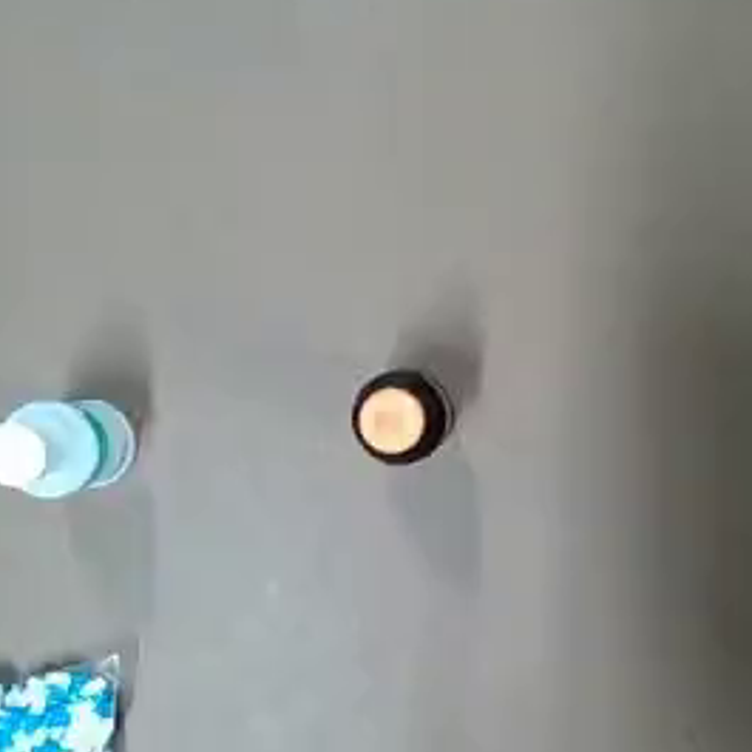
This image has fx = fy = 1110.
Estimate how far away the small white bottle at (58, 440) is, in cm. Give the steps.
Real span ~ 4.7 cm
Endpoints: (58, 401), (58, 498)
Span in pixels = 498 - 401 = 97 px
Depth = focal length * real span / span in pixels = 1110 * 4.7 / 97 = 53.8 cm
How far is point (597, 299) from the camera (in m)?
0.588
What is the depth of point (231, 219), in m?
0.578
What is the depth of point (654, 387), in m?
0.593
